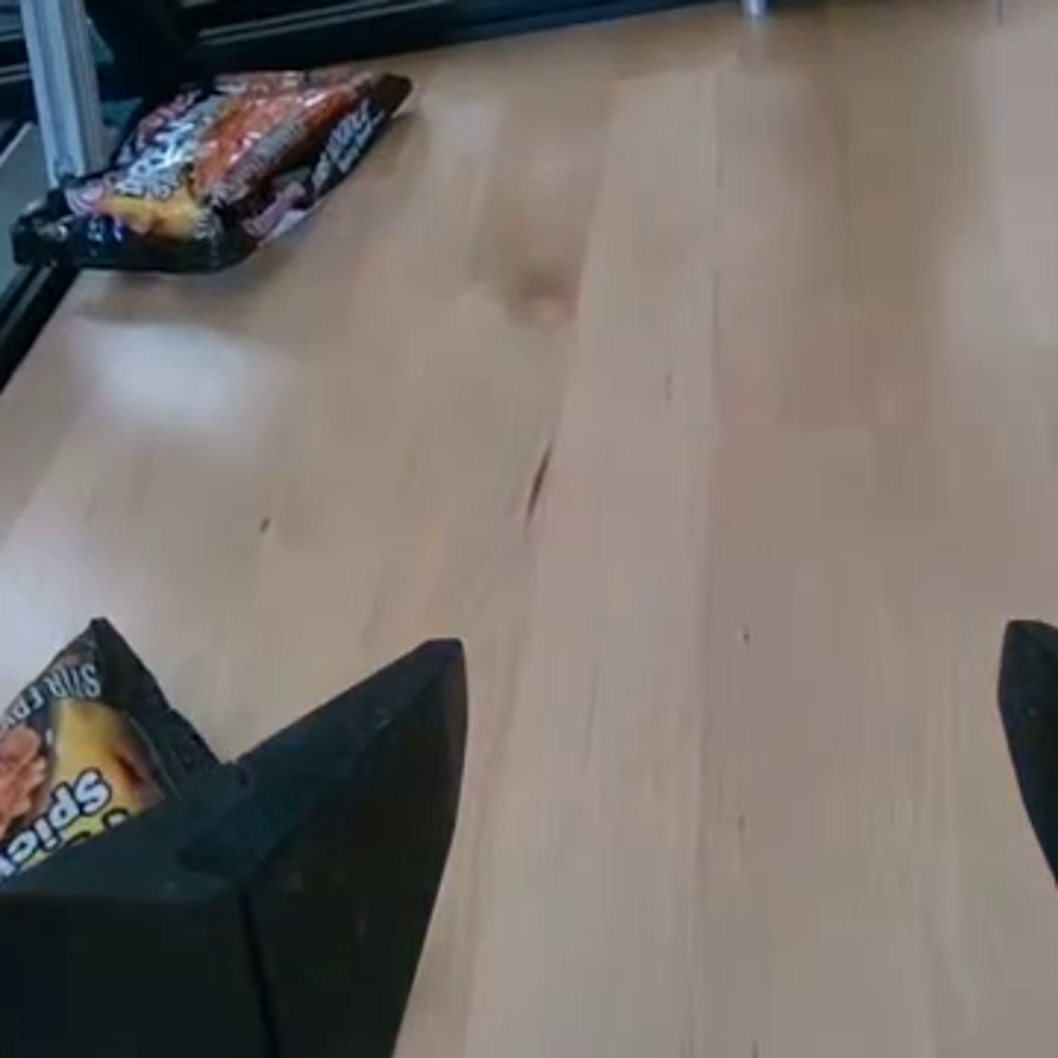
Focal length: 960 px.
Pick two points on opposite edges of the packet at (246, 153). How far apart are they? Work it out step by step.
True size ≈ 14.9 cm
Edge pixels: (73, 264), (375, 71)
Apparent size = √((375 − 73)² + (264 − 71)²) = 358 px
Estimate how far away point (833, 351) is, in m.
0.293
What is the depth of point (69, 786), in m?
0.209
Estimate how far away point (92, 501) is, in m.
0.317
